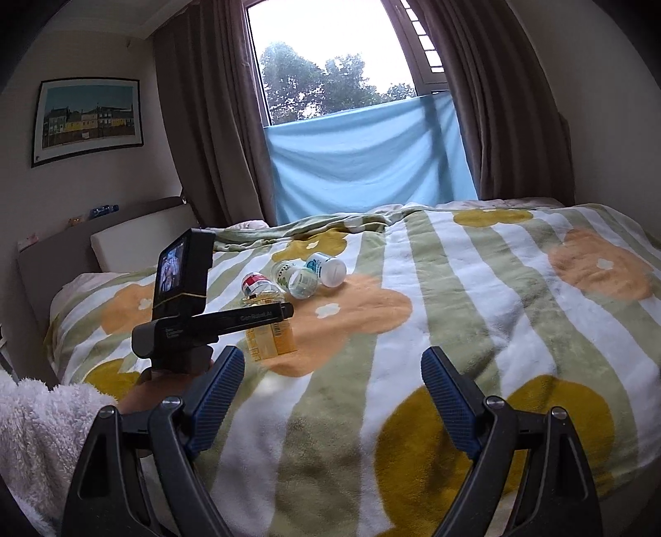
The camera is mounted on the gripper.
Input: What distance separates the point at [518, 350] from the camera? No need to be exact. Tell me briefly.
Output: Looks like 21 centimetres.
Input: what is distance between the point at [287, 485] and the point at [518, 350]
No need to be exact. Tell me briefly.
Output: Straight line: 26 centimetres.
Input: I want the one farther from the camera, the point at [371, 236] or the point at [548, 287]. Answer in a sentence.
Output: That would be the point at [371, 236].
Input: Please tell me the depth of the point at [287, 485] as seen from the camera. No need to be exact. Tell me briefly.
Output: Roughly 15 centimetres.
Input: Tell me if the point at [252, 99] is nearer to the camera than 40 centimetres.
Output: nope
